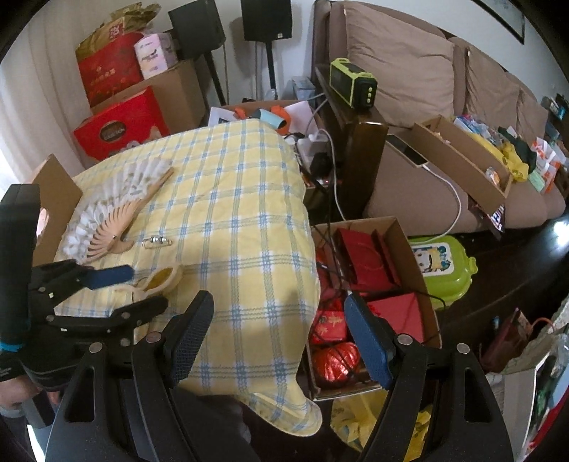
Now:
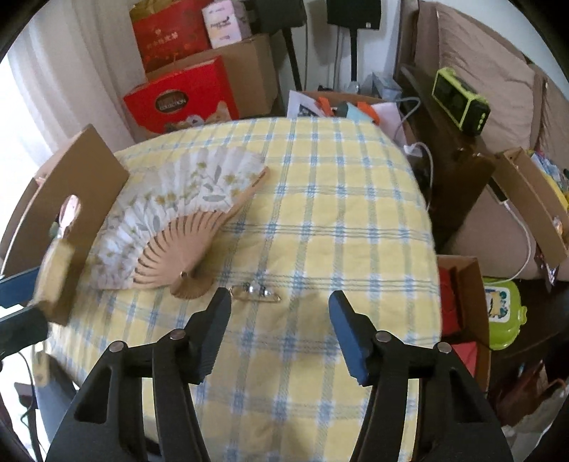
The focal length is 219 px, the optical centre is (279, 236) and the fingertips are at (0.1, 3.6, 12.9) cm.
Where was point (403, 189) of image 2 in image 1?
[269, 160]
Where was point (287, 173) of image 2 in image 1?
[185, 168]
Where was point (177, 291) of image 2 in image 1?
[111, 248]
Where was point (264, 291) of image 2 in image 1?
[161, 239]
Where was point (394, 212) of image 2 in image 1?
[257, 176]
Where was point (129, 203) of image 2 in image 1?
[84, 209]
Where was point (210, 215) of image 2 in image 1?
[133, 202]
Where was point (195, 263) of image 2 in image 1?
[123, 231]
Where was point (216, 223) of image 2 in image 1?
[136, 206]
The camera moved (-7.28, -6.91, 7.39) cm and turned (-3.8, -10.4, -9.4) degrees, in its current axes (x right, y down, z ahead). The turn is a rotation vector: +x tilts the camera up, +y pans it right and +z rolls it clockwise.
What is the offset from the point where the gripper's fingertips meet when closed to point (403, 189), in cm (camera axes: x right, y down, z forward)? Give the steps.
In image 1: (269, 160)
Lens distortion: too large to triangulate
Estimated depth ≈ 19.6 cm
Right of the camera ≈ 12.7 cm
Down from the camera ≈ -4.7 cm
From the fingertips = (right, down, depth) − fingertips = (12.7, -4.7, 19.6) − (0.1, 3.6, 12.9) = (12.6, -8.3, 6.7) cm
Is that point where the fingertips would close? no
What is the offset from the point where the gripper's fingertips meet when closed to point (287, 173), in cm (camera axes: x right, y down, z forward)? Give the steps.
In image 1: (185, 168)
Lens distortion: too large to triangulate
Estimated depth ≈ 22.2 cm
Right of the camera = (x − centre x) × depth ÷ focal length = (287 − 279) × 22.2 ÷ 219 = 0.8 cm
Down from the camera = (y − centre y) × depth ÷ focal length = (173 − 236) × 22.2 ÷ 219 = -6.4 cm
From the fingertips = (right, down, depth) − fingertips = (0.8, -6.4, 22.2) − (0.1, 3.6, 12.9) = (0.7, -10.0, 9.3) cm
Is that point where the fingertips would close? no
